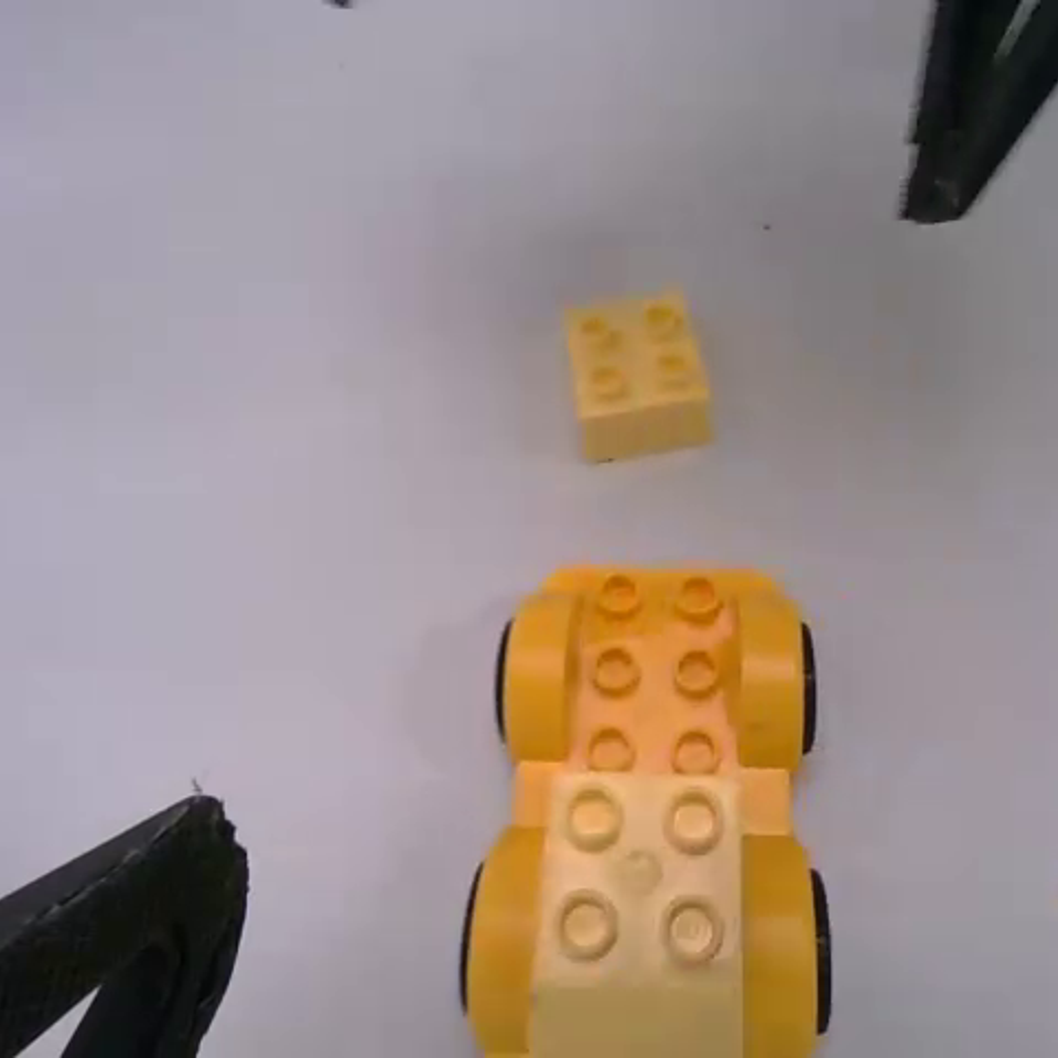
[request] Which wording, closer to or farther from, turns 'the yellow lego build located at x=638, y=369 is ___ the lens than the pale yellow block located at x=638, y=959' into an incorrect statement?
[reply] closer to
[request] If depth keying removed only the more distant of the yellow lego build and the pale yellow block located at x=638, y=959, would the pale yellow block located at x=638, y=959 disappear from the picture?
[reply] no
